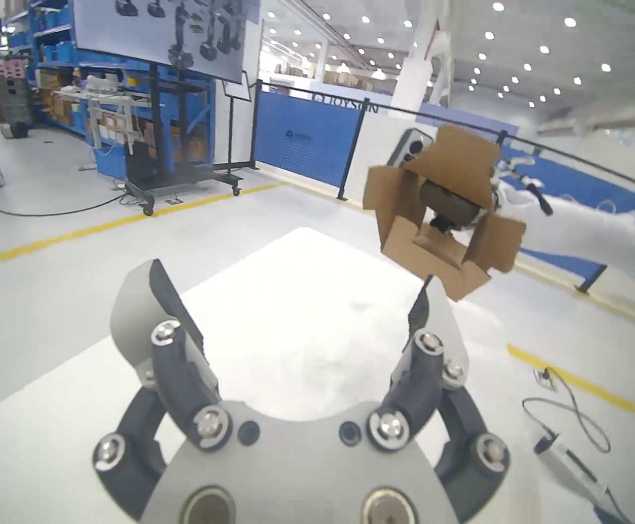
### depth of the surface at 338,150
3.01 m

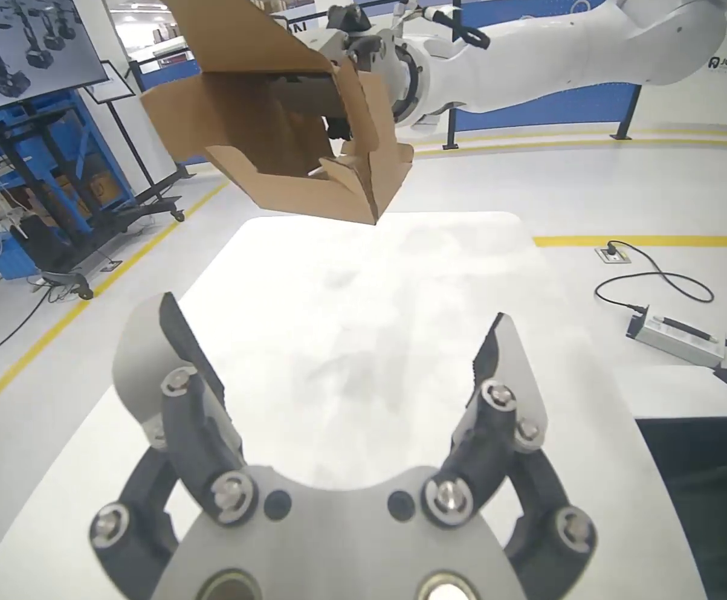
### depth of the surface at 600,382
0.31 m

